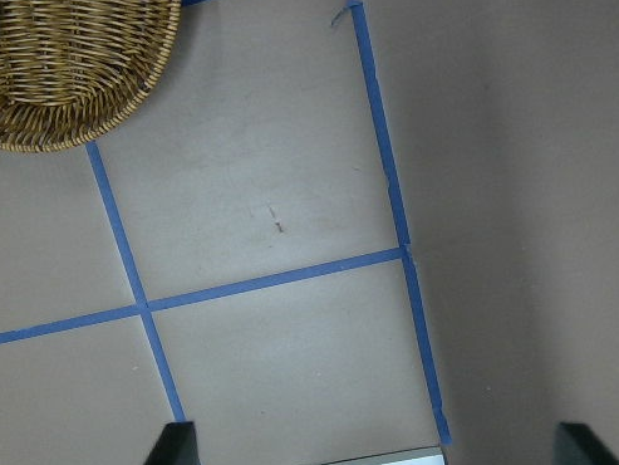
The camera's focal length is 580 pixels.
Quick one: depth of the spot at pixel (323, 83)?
47.1 cm.
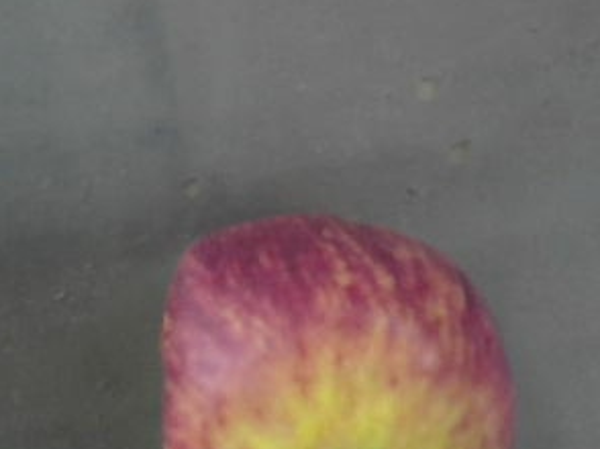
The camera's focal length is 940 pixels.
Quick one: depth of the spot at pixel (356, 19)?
23.2 cm.
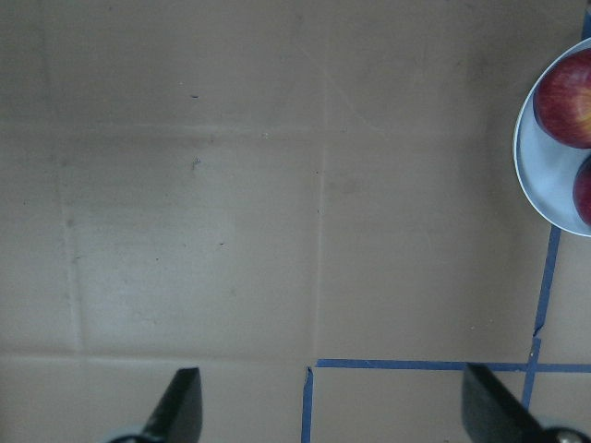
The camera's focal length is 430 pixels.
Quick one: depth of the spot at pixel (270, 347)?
44.9 cm.
